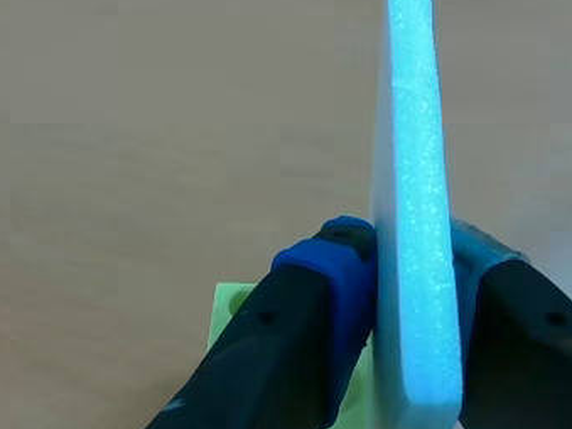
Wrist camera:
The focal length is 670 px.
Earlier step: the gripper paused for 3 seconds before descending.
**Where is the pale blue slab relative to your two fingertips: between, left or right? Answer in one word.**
Between

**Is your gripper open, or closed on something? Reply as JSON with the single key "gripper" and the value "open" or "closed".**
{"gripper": "closed"}

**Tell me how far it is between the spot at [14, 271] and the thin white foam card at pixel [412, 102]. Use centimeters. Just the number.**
13.1

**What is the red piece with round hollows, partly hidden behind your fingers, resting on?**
It's green, not red; a table.

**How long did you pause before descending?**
3 seconds

